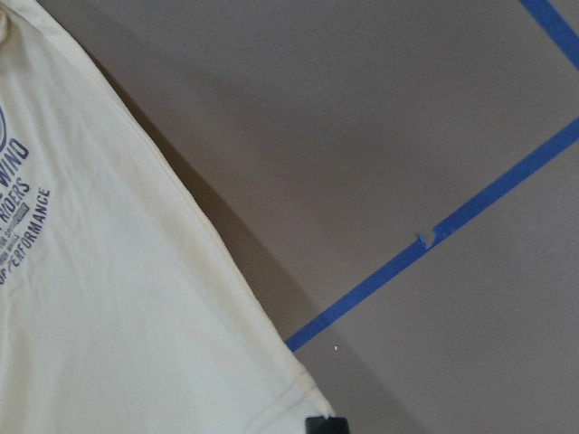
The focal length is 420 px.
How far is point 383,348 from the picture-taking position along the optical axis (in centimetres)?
29.4

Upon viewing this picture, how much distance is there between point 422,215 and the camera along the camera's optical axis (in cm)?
26.6

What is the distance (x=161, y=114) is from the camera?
11.39 inches

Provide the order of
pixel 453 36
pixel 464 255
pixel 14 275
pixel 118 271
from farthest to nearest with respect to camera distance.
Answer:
pixel 14 275
pixel 118 271
pixel 464 255
pixel 453 36

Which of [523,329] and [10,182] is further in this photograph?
[10,182]

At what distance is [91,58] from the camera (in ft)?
0.95

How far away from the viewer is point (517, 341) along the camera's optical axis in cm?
27.1

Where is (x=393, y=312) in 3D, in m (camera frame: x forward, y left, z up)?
(0.286, -0.071, -0.066)

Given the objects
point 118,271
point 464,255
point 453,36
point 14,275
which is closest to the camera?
point 453,36

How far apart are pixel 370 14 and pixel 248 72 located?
82 mm

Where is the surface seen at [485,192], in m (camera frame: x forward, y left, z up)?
(0.254, -0.118, 0.014)

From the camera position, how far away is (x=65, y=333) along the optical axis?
33.0 centimetres

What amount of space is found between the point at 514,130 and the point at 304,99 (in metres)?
0.13

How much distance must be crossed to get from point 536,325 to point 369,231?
0.12m

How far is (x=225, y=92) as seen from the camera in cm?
27.7

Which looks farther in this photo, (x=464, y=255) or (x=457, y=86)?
(x=464, y=255)

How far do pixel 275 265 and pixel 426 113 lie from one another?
142 millimetres

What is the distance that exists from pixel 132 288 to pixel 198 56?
0.553 feet

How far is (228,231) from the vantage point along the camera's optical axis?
299 millimetres

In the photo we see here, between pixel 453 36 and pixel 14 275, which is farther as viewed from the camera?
pixel 14 275

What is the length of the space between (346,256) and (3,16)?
275 mm

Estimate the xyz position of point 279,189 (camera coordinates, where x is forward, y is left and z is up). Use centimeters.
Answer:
(28.5, 0.8, 1.8)

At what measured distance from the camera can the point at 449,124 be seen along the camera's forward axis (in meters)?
0.25
